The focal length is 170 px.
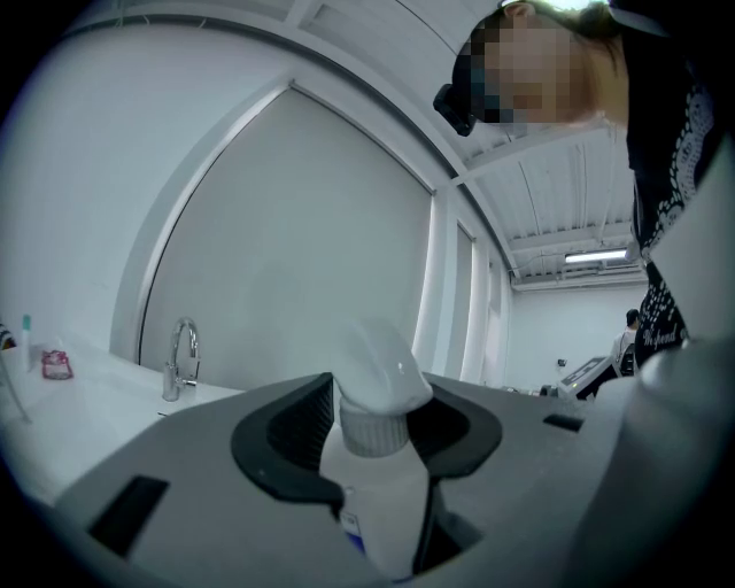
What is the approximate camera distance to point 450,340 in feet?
5.388

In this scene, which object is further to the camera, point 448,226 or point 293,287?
point 448,226

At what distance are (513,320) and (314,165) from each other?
165.23 inches

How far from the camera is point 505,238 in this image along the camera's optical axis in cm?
217.3

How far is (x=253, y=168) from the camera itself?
0.643 meters

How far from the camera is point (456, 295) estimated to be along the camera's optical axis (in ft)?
5.696

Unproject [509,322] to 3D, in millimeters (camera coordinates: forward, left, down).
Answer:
(2832, -2778, 580)

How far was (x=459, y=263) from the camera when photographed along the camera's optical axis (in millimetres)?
1821

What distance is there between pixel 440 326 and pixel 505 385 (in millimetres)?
3145

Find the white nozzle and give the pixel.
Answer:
(381, 366)

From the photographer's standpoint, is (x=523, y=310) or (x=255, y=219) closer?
(x=255, y=219)

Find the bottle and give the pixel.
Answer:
(377, 488)

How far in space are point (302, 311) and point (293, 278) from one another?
6.50 inches

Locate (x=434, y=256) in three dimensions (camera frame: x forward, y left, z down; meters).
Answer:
(1.384, -0.560, -0.303)

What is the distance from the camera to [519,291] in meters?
3.035

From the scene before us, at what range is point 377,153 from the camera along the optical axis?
3.709 feet

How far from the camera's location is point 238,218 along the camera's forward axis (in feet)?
2.047

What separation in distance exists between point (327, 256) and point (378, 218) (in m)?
0.469

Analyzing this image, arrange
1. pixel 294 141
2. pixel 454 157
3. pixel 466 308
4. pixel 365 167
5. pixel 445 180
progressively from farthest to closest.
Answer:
pixel 466 308
pixel 445 180
pixel 454 157
pixel 365 167
pixel 294 141
